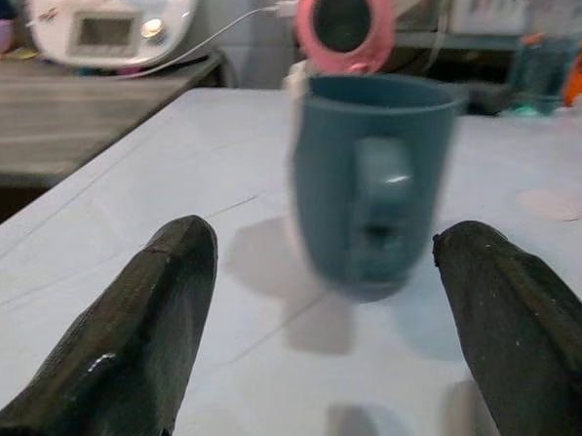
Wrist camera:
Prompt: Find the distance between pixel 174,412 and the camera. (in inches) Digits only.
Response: 2.9

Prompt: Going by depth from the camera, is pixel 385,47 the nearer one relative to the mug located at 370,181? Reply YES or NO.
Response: NO

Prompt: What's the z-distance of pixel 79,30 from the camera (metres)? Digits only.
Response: 0.705

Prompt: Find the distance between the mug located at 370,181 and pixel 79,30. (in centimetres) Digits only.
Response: 76.3

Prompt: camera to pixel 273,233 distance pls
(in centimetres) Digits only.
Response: 24.8

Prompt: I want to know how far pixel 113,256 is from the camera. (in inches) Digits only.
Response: 9.1

